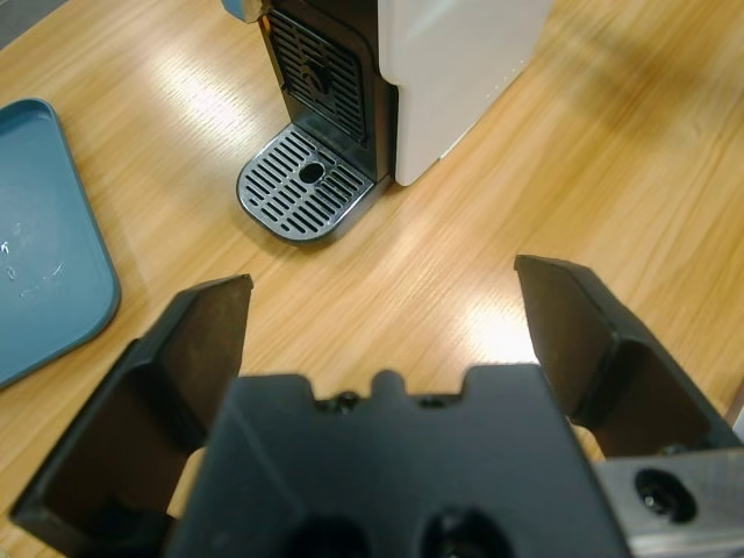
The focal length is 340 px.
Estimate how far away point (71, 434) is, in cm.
5.7
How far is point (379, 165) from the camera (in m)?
0.227
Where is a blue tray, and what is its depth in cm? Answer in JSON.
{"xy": [58, 278], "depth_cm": 24.6}
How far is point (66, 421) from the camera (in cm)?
21.9
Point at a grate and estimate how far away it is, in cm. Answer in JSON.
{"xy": [298, 188], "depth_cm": 24.2}
